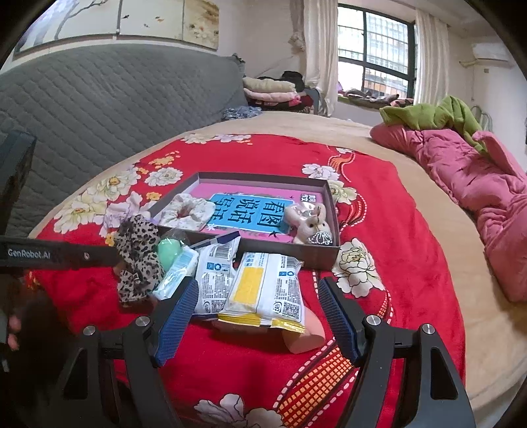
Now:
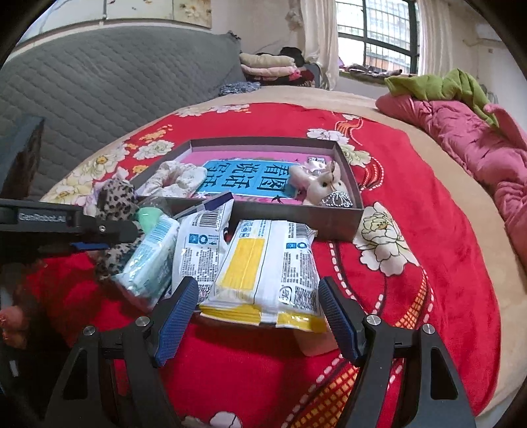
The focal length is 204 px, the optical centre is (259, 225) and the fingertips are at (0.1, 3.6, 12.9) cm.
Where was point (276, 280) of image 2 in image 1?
[271, 297]
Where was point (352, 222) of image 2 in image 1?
[332, 255]
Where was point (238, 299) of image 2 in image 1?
[245, 309]
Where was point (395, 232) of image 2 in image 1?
[367, 263]
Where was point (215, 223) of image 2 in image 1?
[226, 255]
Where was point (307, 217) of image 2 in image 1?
[296, 252]
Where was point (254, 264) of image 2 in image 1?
[256, 286]
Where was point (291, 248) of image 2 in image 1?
[282, 275]
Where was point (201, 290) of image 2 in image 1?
[217, 303]
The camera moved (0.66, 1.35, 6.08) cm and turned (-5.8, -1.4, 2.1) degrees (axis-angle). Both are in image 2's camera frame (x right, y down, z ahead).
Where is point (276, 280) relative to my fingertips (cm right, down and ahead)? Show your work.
Match in image 1: (271, 297)
Lens distortion: small
Corrected for the turn = (271, 297) rotated by (5.8, 1.4, -2.1) degrees = (278, 274)
Disparity in y = 274 - 280 = -6 px, too small to triangulate
Depth ≈ 12.2 cm
Right of the camera = (x - centre x) · depth / focal length = (276 - 259) · 12.2 / 204 = 1.0 cm
Down from the camera = (y - centre y) · depth / focal length = (280 - 225) · 12.2 / 204 = 3.3 cm
Offset = (right, down, depth) - fingertips = (1.0, 3.3, 12.2) - (0.1, 3.6, 12.9) = (0.9, -0.3, -0.7) cm
Between the fingers? yes
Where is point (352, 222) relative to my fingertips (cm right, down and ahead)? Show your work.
Match in image 1: (332, 255)
Lens distortion: too large to triangulate
Depth ≈ 18.1 cm
Right of the camera ≈ 8.9 cm
Down from the camera ≈ -0.4 cm
Offset = (right, down, depth) - fingertips = (8.9, -0.4, 18.1) - (0.1, 3.6, 12.9) = (8.8, -4.0, 5.2) cm
Between the fingers? no
